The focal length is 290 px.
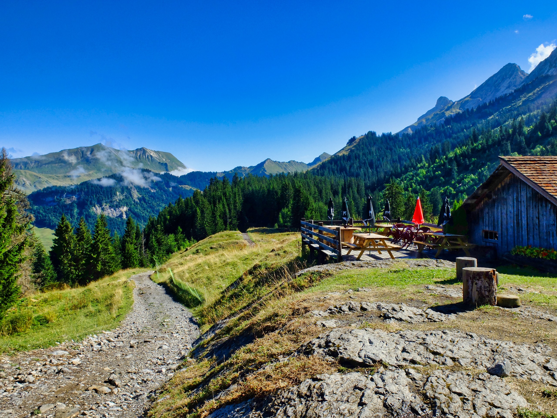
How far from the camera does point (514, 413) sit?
3078mm

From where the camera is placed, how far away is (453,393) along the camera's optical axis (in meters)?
3.43

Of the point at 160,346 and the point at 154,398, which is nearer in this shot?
the point at 154,398

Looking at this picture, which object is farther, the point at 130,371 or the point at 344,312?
the point at 130,371

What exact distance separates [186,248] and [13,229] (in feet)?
186

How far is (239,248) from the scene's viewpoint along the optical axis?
126 ft

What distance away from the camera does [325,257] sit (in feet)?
47.4

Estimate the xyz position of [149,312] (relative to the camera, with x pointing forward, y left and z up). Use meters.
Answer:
(17.33, 7.83, -6.30)

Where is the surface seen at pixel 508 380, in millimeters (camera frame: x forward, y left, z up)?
(3629, -2924, -2185)

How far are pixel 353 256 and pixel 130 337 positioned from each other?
1076 centimetres

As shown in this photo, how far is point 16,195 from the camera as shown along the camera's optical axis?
83.4ft

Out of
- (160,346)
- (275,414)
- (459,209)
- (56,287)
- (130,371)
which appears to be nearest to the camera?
(275,414)

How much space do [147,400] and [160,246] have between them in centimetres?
7173

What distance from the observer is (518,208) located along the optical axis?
14.1 meters

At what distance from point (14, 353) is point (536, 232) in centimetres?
2179

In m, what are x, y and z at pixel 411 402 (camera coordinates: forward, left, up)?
(3.35, -1.56, -2.27)

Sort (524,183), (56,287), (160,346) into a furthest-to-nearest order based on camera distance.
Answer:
(56,287) → (524,183) → (160,346)

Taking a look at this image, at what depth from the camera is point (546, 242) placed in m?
12.8

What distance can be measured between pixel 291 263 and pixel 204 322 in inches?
227

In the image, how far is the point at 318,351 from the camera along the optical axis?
482 cm

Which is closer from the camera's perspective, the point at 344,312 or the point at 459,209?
the point at 344,312

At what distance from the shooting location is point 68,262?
41719mm

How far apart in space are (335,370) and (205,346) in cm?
653
